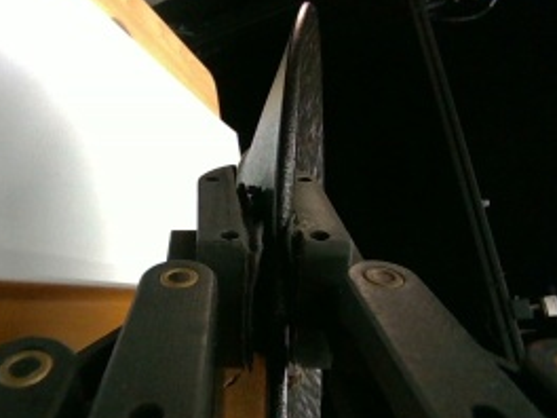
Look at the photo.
1. For this image, is the camera closer to the spot at pixel column 58, row 193 or not, when compared with the spot at pixel column 127, row 110?
[A] No [B] Yes
[B]
2. From this vantage point, how far off is the spot at pixel column 74, row 77?
[A] 10.6 cm [B] 21.7 cm [C] 15.2 cm [D] 30.9 cm
[D]
3. I'd like to know how much farther the spot at pixel column 408, row 254 is than the spot at pixel column 334, row 300 from where the camera is.
[A] 61.4 cm [B] 110.6 cm
[B]
4. how far away is the spot at pixel column 433, row 62 from the camera in this shot
[A] 124.2 cm [B] 63.7 cm [C] 32.6 cm
[A]
5. i need the depth for the spot at pixel column 389, row 15
[A] 132.4 cm [B] 85.8 cm
[A]
6. How much is the distance from the spot at pixel column 58, row 193 to the spot at pixel column 334, row 300?
[A] 13.8 cm [B] 24.1 cm [C] 4.5 cm [D] 7.8 cm
[B]
